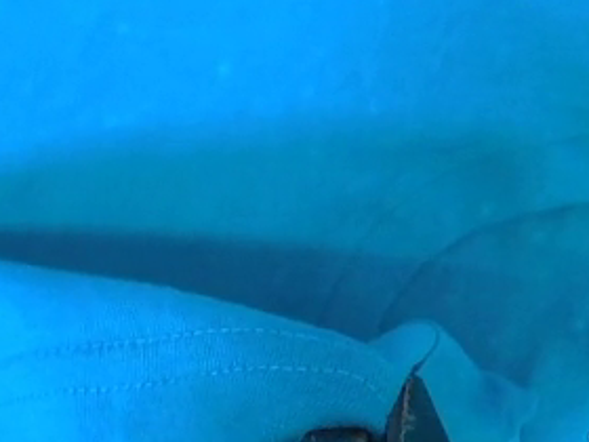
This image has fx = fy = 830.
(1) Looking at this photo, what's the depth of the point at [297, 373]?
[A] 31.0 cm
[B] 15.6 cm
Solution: B
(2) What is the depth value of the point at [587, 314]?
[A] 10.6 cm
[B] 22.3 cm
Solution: B
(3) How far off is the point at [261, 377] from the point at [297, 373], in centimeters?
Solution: 0.8 cm
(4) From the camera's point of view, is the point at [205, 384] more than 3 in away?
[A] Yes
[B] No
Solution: A
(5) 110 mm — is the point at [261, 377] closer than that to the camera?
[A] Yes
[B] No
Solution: B
